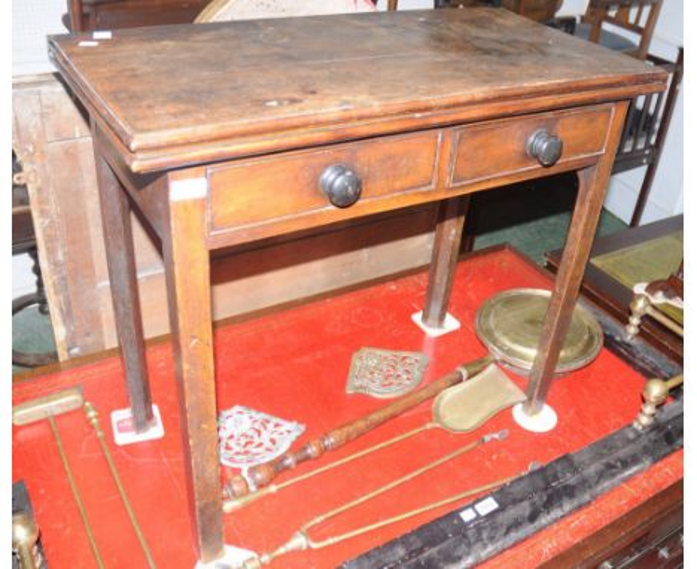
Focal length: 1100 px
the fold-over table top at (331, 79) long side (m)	0.95
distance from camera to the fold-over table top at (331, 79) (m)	1.77
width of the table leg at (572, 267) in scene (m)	0.05
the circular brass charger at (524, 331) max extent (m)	0.29
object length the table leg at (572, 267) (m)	0.63
